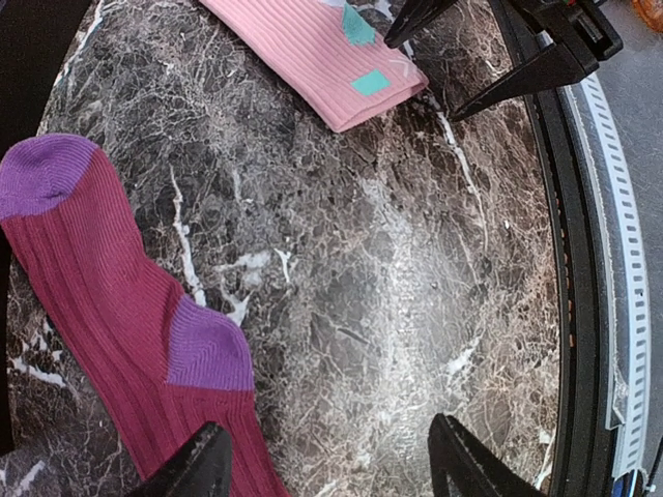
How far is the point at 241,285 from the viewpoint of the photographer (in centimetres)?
17.1

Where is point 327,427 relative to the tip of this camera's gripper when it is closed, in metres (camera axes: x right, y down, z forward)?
(0.000, 0.035, 0.072)

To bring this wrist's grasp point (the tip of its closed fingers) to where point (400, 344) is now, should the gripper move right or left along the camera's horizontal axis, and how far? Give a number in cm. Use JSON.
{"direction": "right", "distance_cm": 3.8}

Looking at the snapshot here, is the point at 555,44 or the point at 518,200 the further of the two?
the point at 518,200

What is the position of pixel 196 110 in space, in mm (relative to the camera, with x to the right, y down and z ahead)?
(-73, -80, 185)

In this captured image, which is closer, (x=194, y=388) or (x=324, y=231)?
(x=194, y=388)

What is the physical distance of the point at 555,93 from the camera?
0.794 ft

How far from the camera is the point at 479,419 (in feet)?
0.580

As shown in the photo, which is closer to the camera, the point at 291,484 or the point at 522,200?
the point at 291,484

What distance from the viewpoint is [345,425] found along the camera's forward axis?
16.6 centimetres

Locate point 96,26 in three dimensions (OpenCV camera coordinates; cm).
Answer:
(-16.4, -16.2, 18.6)

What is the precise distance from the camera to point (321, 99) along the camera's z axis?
0.186 metres

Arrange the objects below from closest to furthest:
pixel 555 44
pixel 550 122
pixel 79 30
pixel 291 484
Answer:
1. pixel 555 44
2. pixel 291 484
3. pixel 79 30
4. pixel 550 122

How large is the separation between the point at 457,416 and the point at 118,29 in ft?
1.090

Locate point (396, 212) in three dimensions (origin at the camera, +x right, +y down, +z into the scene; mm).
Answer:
(40, -20, 192)

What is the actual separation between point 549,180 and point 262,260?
20.6 centimetres

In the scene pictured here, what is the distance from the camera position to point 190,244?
0.561 feet

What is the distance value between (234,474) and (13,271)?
164 millimetres

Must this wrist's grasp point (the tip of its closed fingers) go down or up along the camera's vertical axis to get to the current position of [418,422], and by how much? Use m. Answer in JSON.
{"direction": "down", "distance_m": 0.039}

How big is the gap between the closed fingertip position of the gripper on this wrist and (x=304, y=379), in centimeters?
7.6

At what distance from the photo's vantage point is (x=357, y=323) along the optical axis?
17.7cm

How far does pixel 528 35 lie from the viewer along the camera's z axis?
25.3 cm

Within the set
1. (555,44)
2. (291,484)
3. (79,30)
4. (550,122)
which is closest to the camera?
(555,44)

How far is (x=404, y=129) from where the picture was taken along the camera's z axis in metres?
0.204

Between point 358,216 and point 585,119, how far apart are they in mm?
238

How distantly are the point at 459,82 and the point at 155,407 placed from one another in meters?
0.274

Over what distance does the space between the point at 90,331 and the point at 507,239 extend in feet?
0.788
